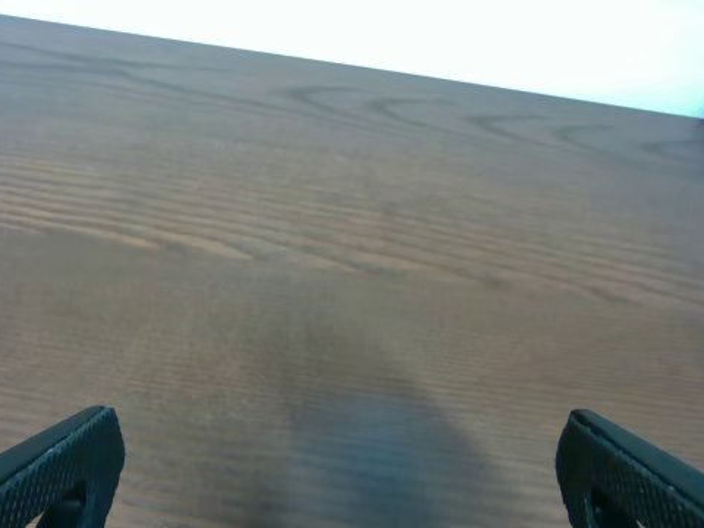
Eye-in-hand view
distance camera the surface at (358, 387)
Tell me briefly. Its depth is about 26.0 cm.
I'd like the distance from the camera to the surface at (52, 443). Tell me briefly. I'd estimate 7.3 cm.
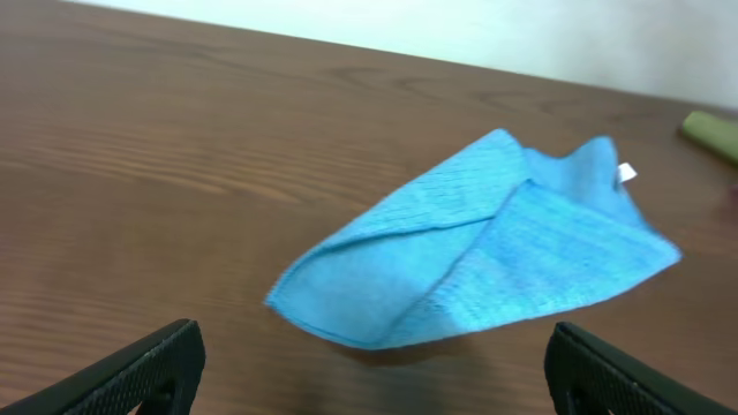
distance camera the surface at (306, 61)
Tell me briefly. Its depth is about 50.8 cm.
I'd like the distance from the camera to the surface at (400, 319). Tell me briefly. I'd estimate 24.7 cm.
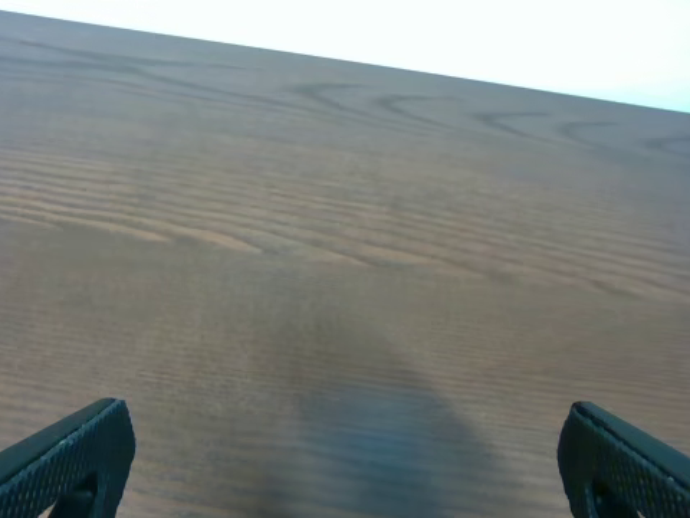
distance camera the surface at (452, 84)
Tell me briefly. Its depth is about 56.2 cm.
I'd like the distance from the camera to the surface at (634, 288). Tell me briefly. I'd estimate 34.4 cm.
